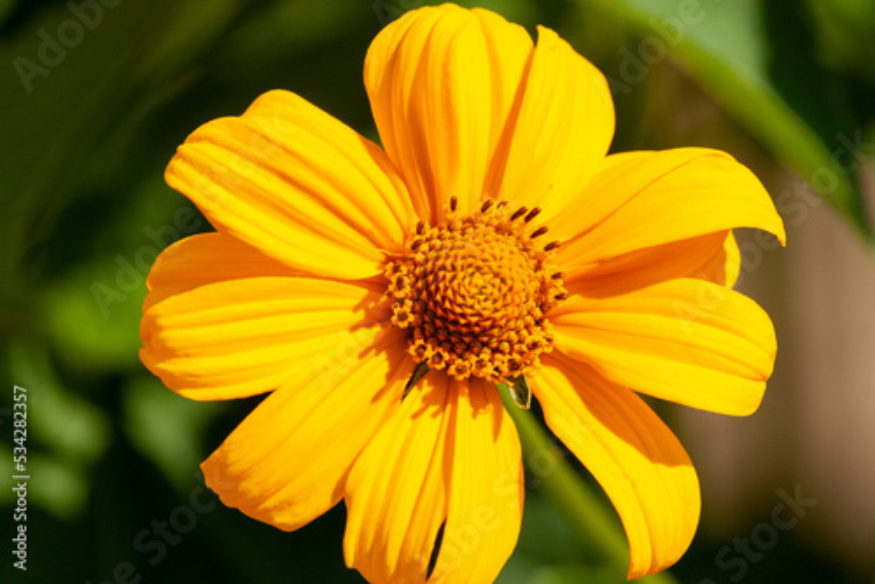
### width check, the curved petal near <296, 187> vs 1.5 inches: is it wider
nope

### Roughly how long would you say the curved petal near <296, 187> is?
1 inch

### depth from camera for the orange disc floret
6 inches

